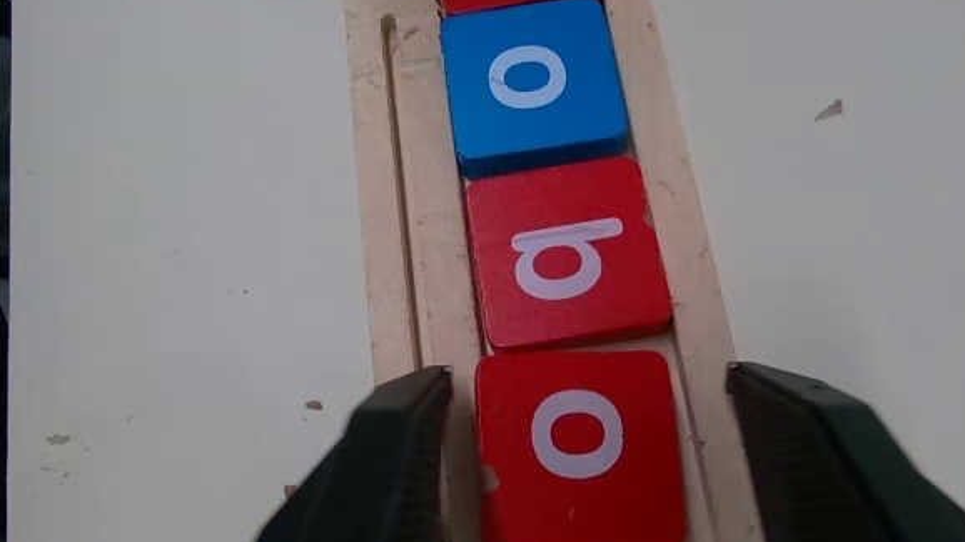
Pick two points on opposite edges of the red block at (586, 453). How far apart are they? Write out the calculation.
Real span: about 2.9 cm
Endpoints: (481, 460), (678, 448)
Span in the image = sqrt((678 - 481)^2 + (460 - 448)^2) = 197 px
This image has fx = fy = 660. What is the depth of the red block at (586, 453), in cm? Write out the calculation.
Depth = focal length * real span / span in the image = 660 * 2.9 / 197 = 9.7 cm
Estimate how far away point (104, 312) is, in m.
0.123
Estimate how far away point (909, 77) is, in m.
0.127
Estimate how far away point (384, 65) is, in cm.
12.4
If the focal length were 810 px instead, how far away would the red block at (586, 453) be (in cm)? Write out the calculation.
Depth = focal length * real span / span in the image = 810 * 2.9 / 197 = 11.9 cm
